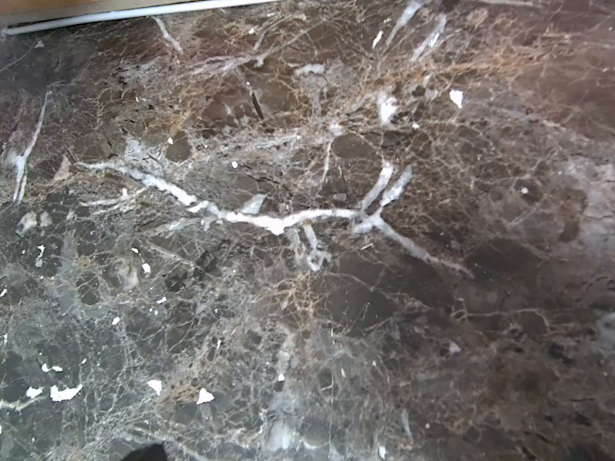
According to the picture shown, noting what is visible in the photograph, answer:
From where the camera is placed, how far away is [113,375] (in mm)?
216

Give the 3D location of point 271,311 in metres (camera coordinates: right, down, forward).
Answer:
(-0.014, 0.034, 0.184)

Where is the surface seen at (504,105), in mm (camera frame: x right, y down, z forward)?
(81, -48, 158)

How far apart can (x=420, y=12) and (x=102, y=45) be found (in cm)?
20.5

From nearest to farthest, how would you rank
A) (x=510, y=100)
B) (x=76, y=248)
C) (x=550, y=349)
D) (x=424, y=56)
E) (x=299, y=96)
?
(x=550, y=349) → (x=510, y=100) → (x=424, y=56) → (x=299, y=96) → (x=76, y=248)

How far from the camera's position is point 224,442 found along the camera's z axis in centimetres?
18.0

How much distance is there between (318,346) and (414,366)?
0.041 m

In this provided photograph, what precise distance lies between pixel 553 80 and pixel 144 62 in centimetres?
22.5

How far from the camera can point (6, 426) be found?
0.785 feet

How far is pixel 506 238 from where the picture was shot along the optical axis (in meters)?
0.146

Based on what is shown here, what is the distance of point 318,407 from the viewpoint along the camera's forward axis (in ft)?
0.540

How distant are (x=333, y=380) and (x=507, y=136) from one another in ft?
0.378

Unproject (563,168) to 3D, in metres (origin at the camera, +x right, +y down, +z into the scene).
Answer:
(0.097, -0.022, 0.143)

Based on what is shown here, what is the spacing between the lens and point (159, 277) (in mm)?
217

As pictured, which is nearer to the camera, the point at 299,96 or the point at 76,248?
the point at 299,96

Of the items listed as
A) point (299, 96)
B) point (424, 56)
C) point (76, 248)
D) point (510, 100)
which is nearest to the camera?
point (510, 100)

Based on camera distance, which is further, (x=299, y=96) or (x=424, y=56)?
(x=299, y=96)

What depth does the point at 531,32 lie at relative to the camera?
16.0 cm

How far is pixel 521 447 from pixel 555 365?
0.028 metres

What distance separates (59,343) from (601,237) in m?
0.262

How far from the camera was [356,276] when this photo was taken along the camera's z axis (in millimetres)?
170

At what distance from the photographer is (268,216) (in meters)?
0.197
